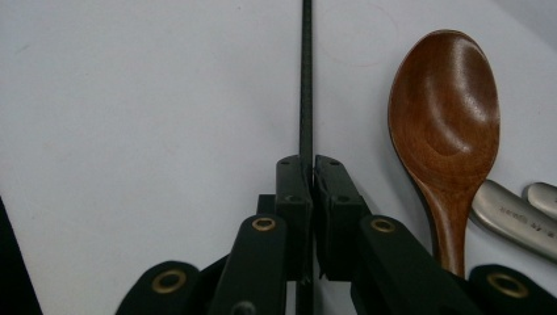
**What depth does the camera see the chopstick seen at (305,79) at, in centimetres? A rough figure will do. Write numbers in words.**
thirteen centimetres

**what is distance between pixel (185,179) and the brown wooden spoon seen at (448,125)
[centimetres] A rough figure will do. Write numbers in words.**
eleven centimetres

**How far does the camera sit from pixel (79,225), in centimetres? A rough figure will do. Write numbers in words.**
eleven centimetres

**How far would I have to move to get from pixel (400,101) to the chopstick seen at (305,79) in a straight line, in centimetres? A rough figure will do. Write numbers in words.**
four centimetres

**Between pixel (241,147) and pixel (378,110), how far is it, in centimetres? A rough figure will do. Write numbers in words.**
six centimetres

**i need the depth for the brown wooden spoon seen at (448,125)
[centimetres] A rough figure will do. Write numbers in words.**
eleven centimetres

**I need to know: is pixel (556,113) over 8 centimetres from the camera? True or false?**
true

